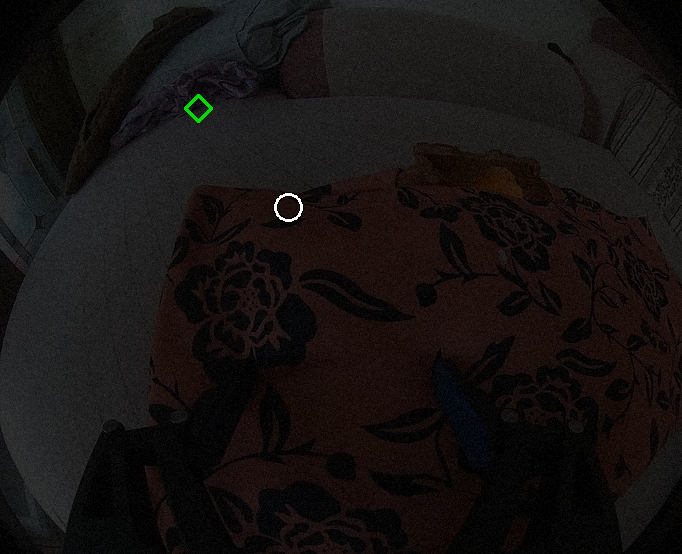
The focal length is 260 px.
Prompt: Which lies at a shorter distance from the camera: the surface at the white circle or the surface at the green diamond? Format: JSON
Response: {"value": "surface at the white circle"}

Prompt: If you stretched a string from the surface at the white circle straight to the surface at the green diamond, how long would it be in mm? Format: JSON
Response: {"value_mm": 463}

